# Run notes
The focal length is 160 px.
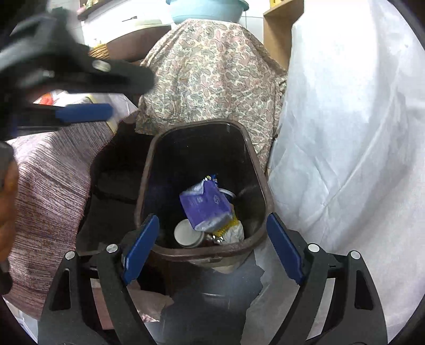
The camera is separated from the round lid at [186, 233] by 32.2 cm.
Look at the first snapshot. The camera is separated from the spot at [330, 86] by 15.4 cm.
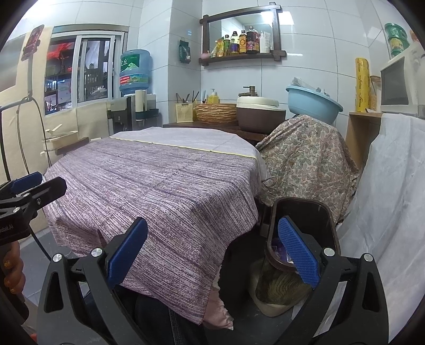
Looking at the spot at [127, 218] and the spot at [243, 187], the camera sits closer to the spot at [127, 218].
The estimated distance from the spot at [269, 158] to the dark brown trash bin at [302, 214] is 34.8 cm.
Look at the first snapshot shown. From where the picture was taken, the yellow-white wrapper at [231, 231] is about 36.8 cm away.
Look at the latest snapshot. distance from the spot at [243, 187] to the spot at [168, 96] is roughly 109.5 cm
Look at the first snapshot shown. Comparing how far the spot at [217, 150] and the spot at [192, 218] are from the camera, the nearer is the spot at [192, 218].
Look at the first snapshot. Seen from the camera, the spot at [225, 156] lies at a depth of 42.9 cm.
